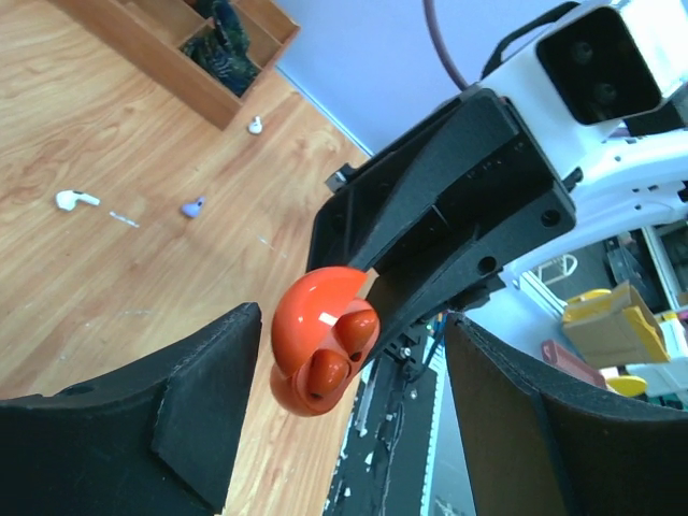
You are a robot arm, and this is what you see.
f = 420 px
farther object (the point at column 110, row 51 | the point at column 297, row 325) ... The point at column 110, row 51
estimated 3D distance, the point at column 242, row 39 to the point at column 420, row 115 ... 13.9 in
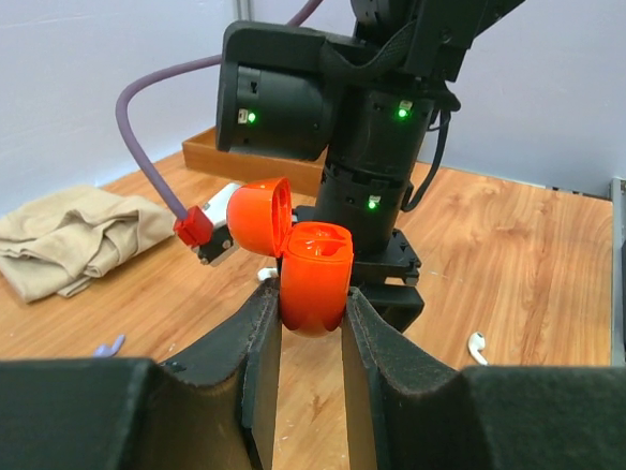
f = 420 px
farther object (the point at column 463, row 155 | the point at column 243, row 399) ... The point at column 463, row 155
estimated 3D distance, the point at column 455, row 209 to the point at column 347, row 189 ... 15.2 in
